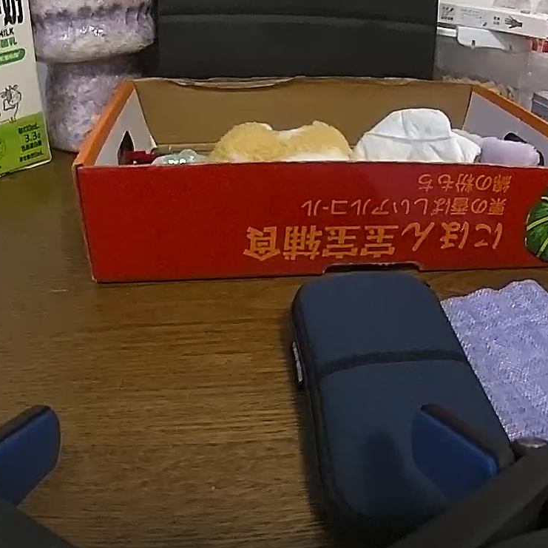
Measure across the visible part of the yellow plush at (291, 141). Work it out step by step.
Actual span ≈ 9.2 cm
Edges: (215, 143), (346, 140)
Span in pixels = √((346 − 215)² + (143 − 140)²) = 131 px
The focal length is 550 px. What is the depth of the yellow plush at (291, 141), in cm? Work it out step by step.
Distance from the camera = focal length × actual span ÷ span in pixels = 550 × 9.2 ÷ 131 = 38.6 cm
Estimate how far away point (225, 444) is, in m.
0.214
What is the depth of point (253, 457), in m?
0.208
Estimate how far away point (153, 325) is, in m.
0.284
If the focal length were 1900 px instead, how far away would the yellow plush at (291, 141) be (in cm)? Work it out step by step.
Distance from the camera = focal length × actual span ÷ span in pixels = 1900 × 9.2 ÷ 131 = 133.4 cm
